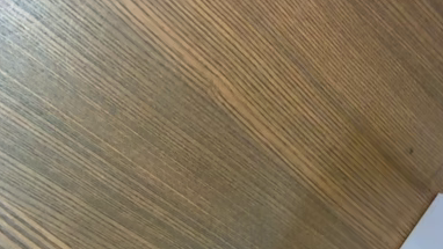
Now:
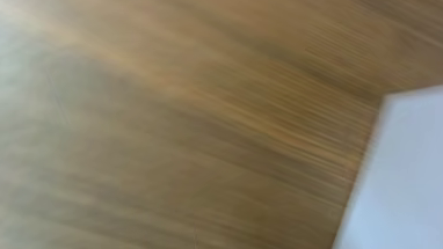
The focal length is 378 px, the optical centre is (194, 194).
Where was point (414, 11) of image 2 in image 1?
out of view
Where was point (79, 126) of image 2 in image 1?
[174, 142]
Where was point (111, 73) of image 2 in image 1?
[218, 103]
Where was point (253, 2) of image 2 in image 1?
[357, 79]
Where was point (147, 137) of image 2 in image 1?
[231, 169]
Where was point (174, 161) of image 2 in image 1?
[246, 198]
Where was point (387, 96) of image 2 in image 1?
[440, 195]
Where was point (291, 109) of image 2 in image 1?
[358, 181]
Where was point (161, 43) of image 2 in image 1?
[270, 90]
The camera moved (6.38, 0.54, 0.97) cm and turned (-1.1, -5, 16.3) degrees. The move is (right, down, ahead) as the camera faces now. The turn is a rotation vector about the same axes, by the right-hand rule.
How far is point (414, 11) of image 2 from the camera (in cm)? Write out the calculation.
Match in image 1: out of view, so can't triangulate
Depth ~ 23.3 cm
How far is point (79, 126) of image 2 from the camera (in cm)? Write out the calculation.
Match in image 1: (174, 142)
Lens distortion: small
With the camera's turn undone = (174, 142) rotated by (1.1, 5, -16.3) degrees = (192, 138)
Shift in x = 192 - 79 = 113 px
Pixels from centre = 192 - 194 = -2 px
Depth = (focal length * move right - pixels from centre * move ahead) / shift = (378 * 6.38 - (-2) * 0.97) / 113 = (2411.64 - (-1.94)) / 113 = 2413.58 / 113 = 21.4 cm
